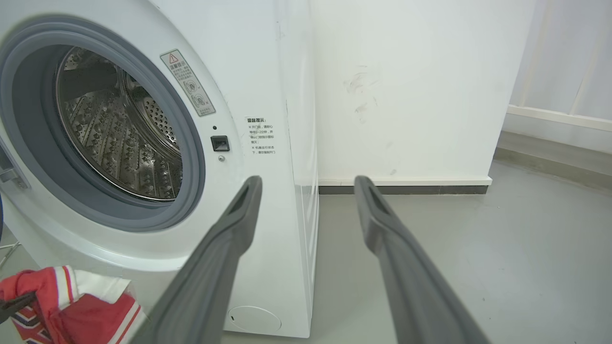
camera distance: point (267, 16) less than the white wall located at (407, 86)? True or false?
True.
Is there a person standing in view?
No, there is no person standing in view.
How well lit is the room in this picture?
Brightly and evenly lit
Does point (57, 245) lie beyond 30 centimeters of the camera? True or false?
True.
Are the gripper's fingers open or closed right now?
Open
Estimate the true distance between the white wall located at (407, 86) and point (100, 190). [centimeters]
88.9 centimeters.
